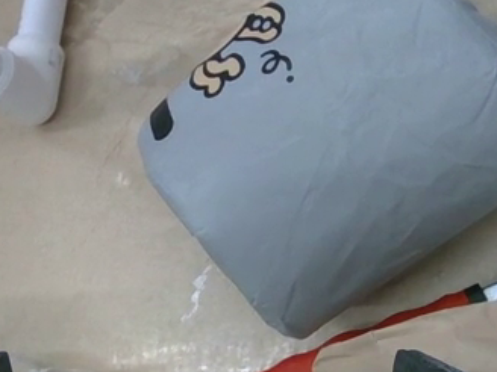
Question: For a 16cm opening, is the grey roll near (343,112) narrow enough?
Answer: Yes.

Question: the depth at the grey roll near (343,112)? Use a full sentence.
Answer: From where the picture was taken, the grey roll near (343,112) is about 20.8cm away.

